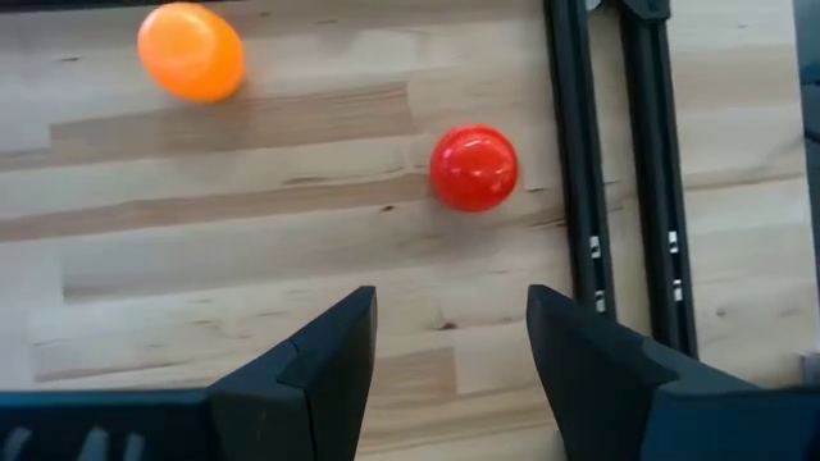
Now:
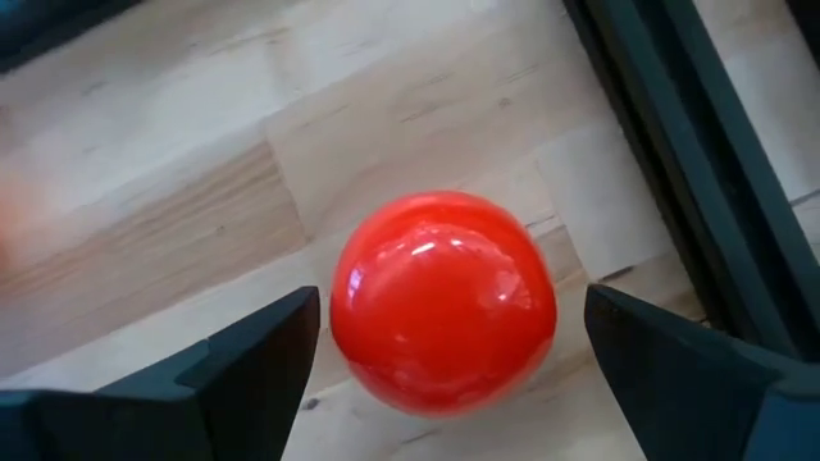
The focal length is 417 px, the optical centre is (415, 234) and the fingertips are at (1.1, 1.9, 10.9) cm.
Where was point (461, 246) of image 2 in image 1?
[493, 147]
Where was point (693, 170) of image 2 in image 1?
[577, 152]
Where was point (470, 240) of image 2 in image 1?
[497, 144]
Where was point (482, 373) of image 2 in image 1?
[485, 193]
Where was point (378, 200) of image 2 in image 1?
[450, 125]
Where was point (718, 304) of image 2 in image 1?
[569, 214]
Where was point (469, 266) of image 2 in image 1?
[493, 156]
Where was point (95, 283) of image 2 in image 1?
[296, 118]
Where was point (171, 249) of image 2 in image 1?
[342, 114]
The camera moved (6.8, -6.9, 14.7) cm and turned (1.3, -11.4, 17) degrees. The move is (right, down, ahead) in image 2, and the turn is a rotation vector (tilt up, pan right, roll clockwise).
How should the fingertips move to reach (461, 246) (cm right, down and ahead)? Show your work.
Match in image 1: (493, 147)
Lens distortion: small
With the camera's turn undone = (493, 147) rotated by (-1.3, 11.4, -17) degrees = (552, 120)
Shift in y = 120 - 246 = -126 px
Pixels from centre = 120 - 234 = -114 px
Depth = (focal length × move down - pixels from centre × move ahead) / shift = (417 × (-6.9) - (-114) × 14.7) / (-126) = (-2877.3 - (-1675.8)) / (-126) = -1201.5 / (-126) = 9.5 cm
Right of the camera = (x - centre x) × depth / focal length = (461 - 415) × 9.5 / 417 = 1.0 cm
Down from the camera = (y - centre y) × depth / focal length = (246 - 234) × 9.5 / 417 = 0.3 cm
From the fingertips = (right, down, depth) - fingertips = (1.0, 0.3, 9.5) - (1.1, 1.9, 10.9) = (-0.1, -1.6, -1.4) cm
Would closing now pinch that exact spot? no
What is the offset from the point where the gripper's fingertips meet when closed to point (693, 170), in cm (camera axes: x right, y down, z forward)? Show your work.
Match in image 1: (577, 152)
Lens distortion: small
With the camera's turn undone = (577, 152) rotated by (-1.3, 11.4, -17) degrees = (645, 93)
Shift in y = 93 - 170 = -77 px
Pixels from centre = 93 - 234 = -141 px
Depth = (focal length × move down - pixels from centre × move ahead) / shift = (417 × (-6.9) - (-141) × 14.7) / (-77) = (-2877.3 - (-2072.7)) / (-77) = -804.6 / (-77) = 10.4 cm
Right of the camera = (x - centre x) × depth / focal length = (693 - 415) × 10.4 / 417 = 6.9 cm
Down from the camera = (y - centre y) × depth / focal length = (170 - 234) × 10.4 / 417 = -1.6 cm
From the fingertips = (right, down, depth) - fingertips = (6.9, -1.6, 10.4) - (1.1, 1.9, 10.9) = (5.8, -3.5, -0.5) cm
Would closing now pinch that exact spot? no
